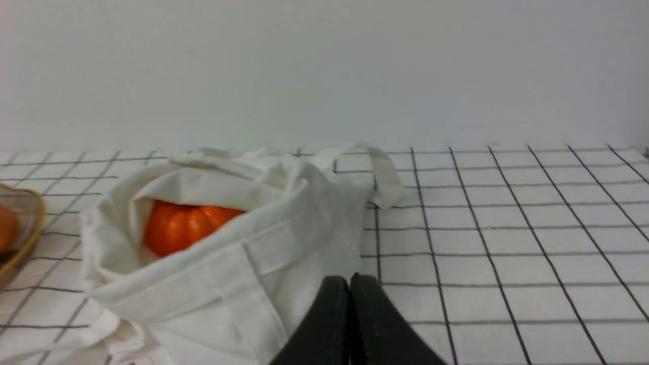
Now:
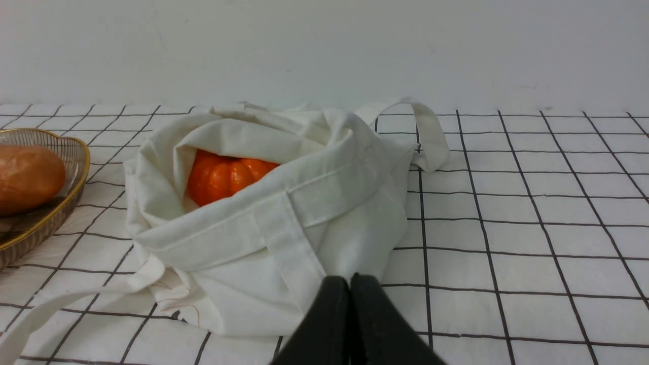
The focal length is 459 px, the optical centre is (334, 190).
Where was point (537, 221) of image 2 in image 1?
[485, 253]
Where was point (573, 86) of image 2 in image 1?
[515, 122]
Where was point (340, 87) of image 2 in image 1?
[298, 128]
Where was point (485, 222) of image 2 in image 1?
[437, 256]
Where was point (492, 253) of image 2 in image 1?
[442, 286]
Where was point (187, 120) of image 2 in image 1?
[145, 172]
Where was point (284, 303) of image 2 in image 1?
[238, 351]
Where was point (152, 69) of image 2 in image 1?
[110, 116]
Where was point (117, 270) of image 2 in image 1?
[71, 324]
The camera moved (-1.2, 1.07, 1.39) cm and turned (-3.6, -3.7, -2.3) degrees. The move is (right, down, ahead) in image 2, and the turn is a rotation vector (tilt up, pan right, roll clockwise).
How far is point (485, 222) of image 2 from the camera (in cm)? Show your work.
Match in image 1: (437, 256)
Lens distortion: small
Corrected for the turn = (437, 256) rotated by (3.6, 3.7, 2.3) degrees = (466, 232)
Disparity in x = 466 − 485 = -19 px
Pixels from centre = 466 − 334 = 132 px
Depth = (focal length × move right − pixels from centre × move ahead) ÷ disparity = (459 × (-1.2) − 132 × 1.39) ÷ (-19) = (-550.8 − 183.48) ÷ (-19) = -734.28 ÷ (-19) = 38.6 cm
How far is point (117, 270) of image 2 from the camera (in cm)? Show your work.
Match in image 1: (71, 324)
Lens distortion: small
Corrected for the turn = (71, 324) rotated by (3.6, 3.7, 2.3) degrees = (108, 280)
Disparity in y = 280 − 270 = 10 px
Pixels from centre = 280 − 190 = 90 px
Depth = (focal length × move down − pixels from centre × move ahead) ÷ disparity = (459 × 1.07 − 90 × 1.39) ÷ 10 = (491.13 − 125.1) ÷ 10 = 366.03 ÷ 10 = 36.6 cm
